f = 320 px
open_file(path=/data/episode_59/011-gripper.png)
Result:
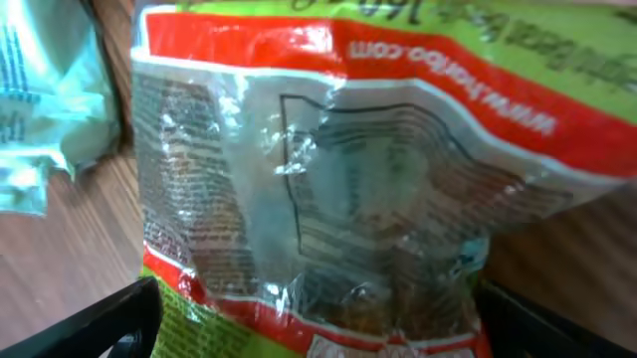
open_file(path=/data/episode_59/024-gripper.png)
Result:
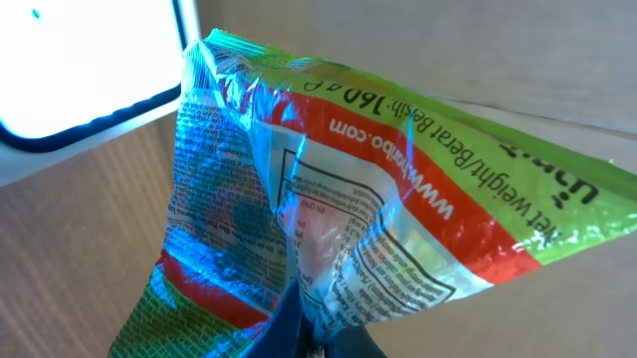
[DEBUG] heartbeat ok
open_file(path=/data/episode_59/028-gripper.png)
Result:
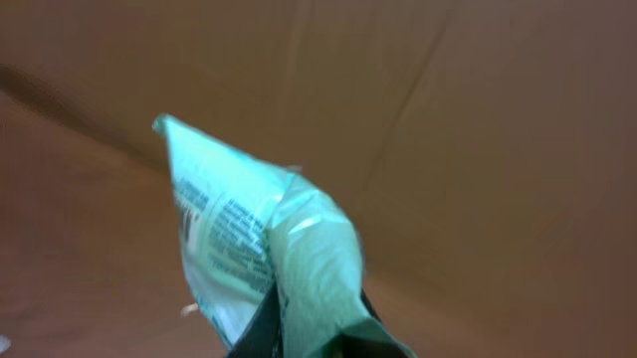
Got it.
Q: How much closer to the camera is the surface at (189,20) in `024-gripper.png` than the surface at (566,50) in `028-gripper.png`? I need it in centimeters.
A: 12.1 centimetres
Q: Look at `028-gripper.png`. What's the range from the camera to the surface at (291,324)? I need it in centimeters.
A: 7.4 centimetres
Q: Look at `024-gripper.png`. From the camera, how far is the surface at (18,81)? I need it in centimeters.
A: 11.2 centimetres
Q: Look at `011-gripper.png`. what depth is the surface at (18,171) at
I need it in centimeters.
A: 12.9 centimetres
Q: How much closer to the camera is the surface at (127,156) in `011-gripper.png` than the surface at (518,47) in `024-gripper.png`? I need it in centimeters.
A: 3.0 centimetres
